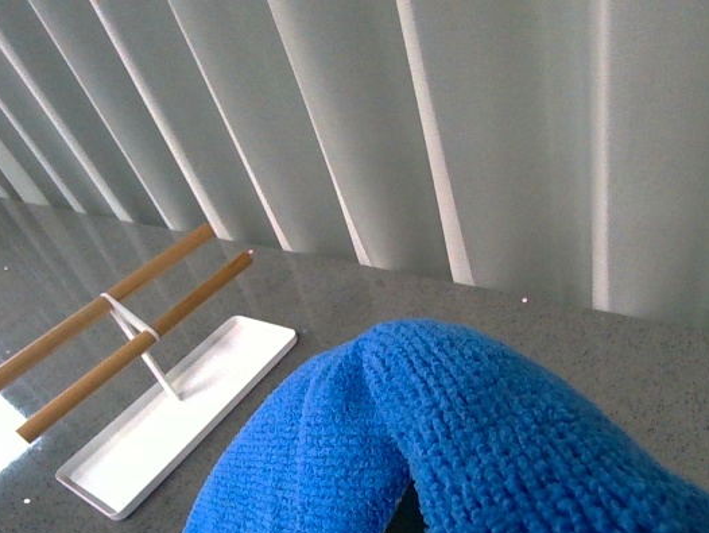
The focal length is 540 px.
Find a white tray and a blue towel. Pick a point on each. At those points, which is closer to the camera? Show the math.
White tray: at (121, 466), depth ~ 50.0 cm
Blue towel: at (553, 518), depth ~ 6.3 cm
Comparison: 6.3 < 50.0
Answer: blue towel
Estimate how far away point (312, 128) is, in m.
0.601
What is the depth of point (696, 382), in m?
0.425
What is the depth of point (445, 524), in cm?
6.7
